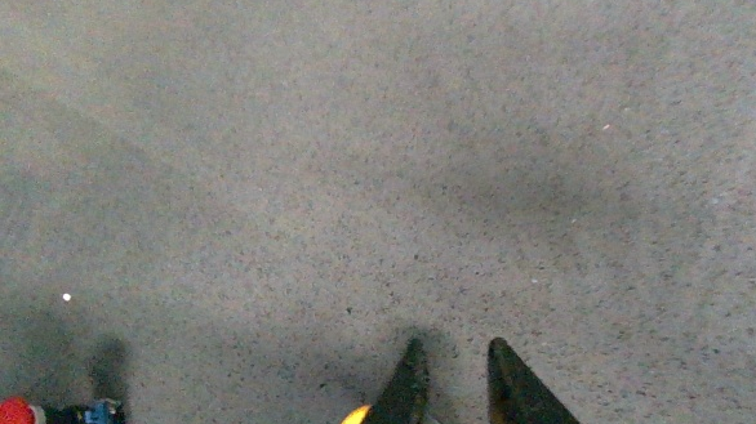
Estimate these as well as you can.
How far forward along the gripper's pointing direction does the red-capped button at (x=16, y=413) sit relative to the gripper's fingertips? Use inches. 5.6 in or so.
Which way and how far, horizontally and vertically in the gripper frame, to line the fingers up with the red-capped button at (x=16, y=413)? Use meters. Go 0.256 m left and 0.183 m down.
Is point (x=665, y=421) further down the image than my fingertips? Yes.
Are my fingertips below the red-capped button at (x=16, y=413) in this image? No.
